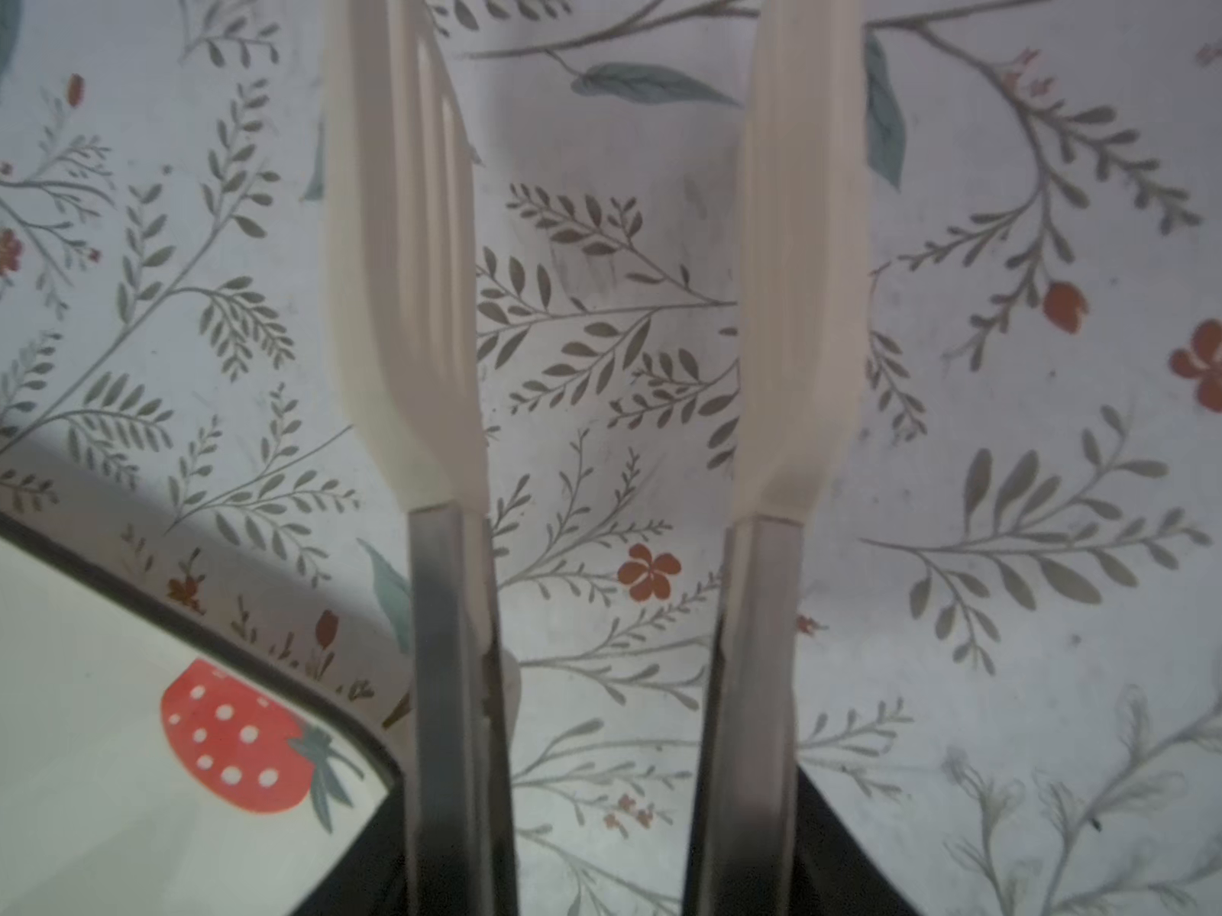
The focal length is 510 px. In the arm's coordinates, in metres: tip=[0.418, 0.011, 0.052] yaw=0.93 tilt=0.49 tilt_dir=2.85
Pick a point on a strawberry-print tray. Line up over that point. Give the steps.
Strawberry-print tray: at (108, 768)
Going straight down, the gripper lands at: (626, 654)
Offset right in the picture ≈ -0.158 m
Offset up in the picture ≈ -0.041 m
Picture right, in the arm's axes = (cos(yaw), sin(yaw)) = (cos(0.93), sin(0.93)) = (0.598, 0.802)
Picture up, in the arm's axes = (-sin(yaw), cos(yaw)) = (-0.802, 0.598)
Move = offset right × picture right + offset up × picture up = -0.158 × (0.598, 0.802) + (-0.041) × (-0.802, 0.598) = (-0.062, -0.151) m
New position = tip + move = (0.418, 0.011) + (-0.062, -0.151) = (0.356, -0.140) m
Distance to move = √((-0.062)² + (-0.151)²) = 0.163 m
Lined up before the move (within 0.02 m)? 0.163 ≥ 0.02, so no
